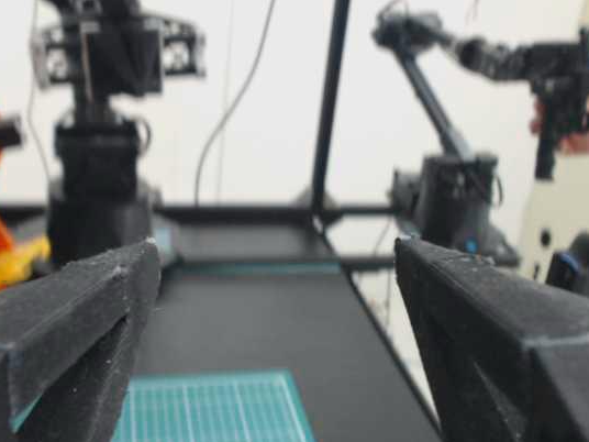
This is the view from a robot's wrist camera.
how far away is point column 99, row 247 from the camera in this shot
Answer in a sentence.
The distance between the lens and point column 99, row 247 is 79.8 centimetres.
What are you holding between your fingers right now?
Nothing
How far does the mat at column 211, row 416 lie from the point of view of this shot? Answer in a sentence.
The distance between the lens and the mat at column 211, row 416 is 63.5 centimetres.
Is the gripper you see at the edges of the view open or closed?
Open
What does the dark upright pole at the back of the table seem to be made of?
It seems to be made of dark-coloured metal.
So how far away from us is point column 28, row 396 in this picture? Answer in a sentence.
The image puts point column 28, row 396 at a depth of 9.7 centimetres.
